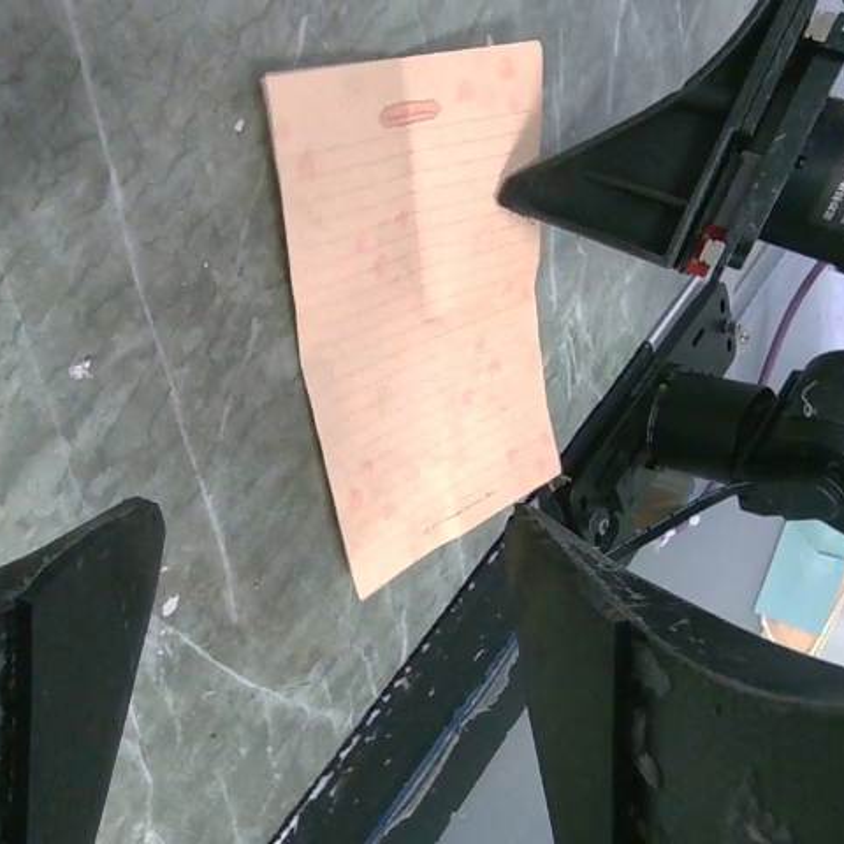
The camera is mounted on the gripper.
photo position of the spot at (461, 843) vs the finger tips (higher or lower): lower
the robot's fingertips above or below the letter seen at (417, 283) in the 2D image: below
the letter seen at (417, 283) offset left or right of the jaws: right by 28 mm
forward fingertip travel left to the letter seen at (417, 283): 174 mm
